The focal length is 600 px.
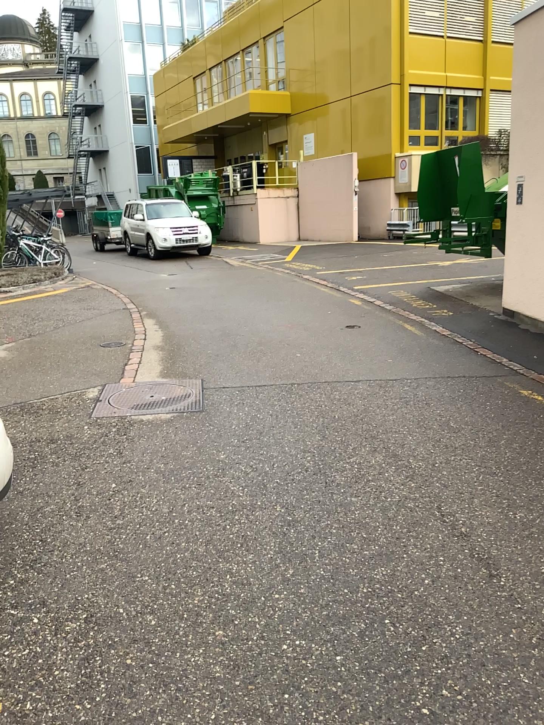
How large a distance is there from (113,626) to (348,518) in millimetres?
1245

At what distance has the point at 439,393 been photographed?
4.80 metres

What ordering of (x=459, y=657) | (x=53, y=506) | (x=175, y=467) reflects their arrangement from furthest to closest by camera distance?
(x=175, y=467) → (x=53, y=506) → (x=459, y=657)

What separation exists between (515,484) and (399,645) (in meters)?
1.52

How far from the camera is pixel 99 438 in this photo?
4027 millimetres

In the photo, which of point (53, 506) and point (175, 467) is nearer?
point (53, 506)

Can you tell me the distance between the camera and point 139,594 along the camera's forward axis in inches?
96.7

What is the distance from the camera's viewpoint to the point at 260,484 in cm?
338

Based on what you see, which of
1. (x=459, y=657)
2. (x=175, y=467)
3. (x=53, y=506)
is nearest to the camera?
(x=459, y=657)

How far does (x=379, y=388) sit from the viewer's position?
4.88 m

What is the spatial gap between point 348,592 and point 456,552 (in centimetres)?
58

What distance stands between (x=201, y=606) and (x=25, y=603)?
707 millimetres

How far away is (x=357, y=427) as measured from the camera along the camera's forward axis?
414 centimetres

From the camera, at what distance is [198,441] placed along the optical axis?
3.95m

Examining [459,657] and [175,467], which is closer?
[459,657]

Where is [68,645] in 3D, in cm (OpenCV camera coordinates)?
(-73, 106, 218)

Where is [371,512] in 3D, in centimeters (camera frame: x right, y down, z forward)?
(51, 80, 306)

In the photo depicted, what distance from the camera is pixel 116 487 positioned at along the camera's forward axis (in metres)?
3.36

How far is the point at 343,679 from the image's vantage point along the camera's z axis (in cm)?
201

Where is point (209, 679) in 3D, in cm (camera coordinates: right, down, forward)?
(-20, 109, 202)

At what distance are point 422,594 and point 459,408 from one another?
2.33 metres

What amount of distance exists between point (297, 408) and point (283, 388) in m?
0.44
